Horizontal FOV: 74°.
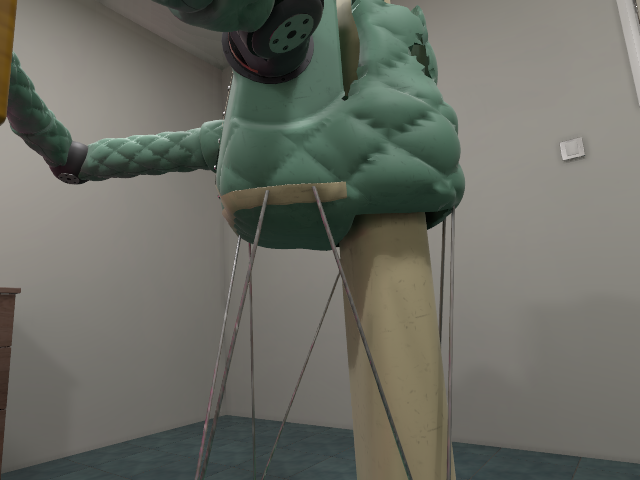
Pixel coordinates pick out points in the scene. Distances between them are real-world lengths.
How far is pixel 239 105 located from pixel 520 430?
181.0 centimetres

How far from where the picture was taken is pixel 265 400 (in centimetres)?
269.7

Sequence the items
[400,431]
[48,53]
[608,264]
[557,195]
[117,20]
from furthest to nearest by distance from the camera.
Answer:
[117,20]
[48,53]
[557,195]
[608,264]
[400,431]

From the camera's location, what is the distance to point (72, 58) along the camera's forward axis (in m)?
2.442

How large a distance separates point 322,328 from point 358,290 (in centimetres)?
180.8

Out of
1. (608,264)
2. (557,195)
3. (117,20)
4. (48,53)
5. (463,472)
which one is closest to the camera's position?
(463,472)

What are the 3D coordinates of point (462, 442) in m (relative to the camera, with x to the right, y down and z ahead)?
(0.653, 0.928, 1.948)

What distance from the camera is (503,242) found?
194.6 cm

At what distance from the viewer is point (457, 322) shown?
2.028 metres

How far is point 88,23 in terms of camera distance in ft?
8.383

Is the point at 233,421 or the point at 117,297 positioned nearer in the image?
the point at 117,297

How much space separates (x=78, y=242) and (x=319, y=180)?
2.096 meters

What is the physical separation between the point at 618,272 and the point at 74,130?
108.35 inches

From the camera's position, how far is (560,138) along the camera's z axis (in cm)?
185.5

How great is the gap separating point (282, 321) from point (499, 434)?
1.360 m

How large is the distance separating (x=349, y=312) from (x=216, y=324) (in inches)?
91.31

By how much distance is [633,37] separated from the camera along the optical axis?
172.6cm

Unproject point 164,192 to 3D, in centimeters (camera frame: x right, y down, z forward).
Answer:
(-102.1, -31.2, 278.9)

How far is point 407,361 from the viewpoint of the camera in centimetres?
66.2

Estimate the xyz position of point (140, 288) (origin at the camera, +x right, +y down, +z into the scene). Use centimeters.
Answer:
(-107.6, 29.1, 254.7)

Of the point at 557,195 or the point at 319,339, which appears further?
the point at 319,339

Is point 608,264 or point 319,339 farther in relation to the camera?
point 319,339

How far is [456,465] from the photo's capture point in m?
1.656
